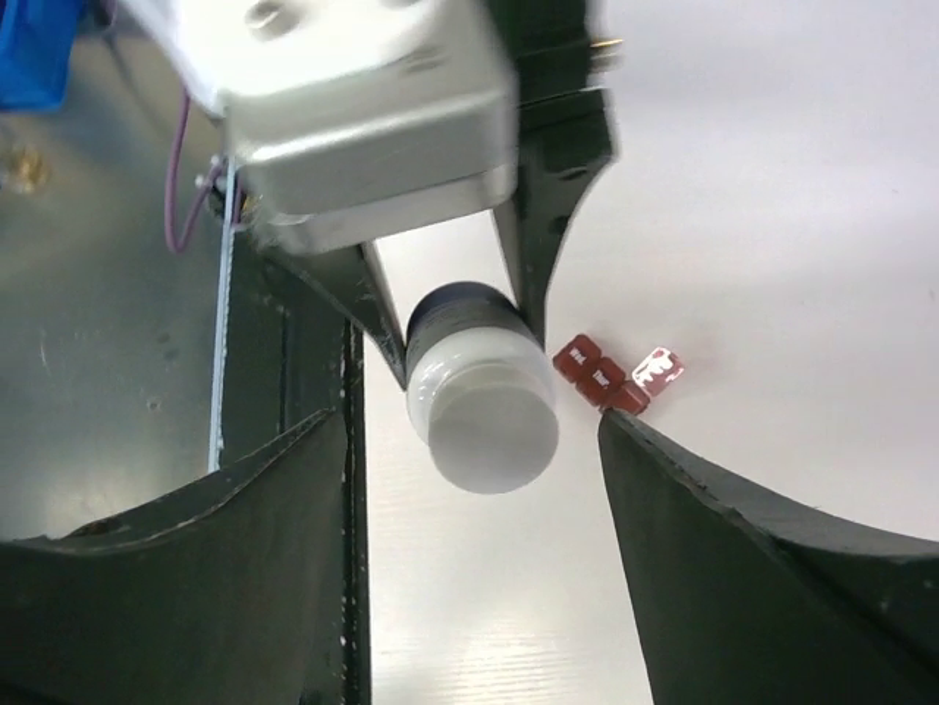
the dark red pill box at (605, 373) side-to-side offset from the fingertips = 113 millimeters right
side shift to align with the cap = 4 millimeters right
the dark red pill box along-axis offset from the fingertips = 221 millimeters
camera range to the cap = 169 millimeters
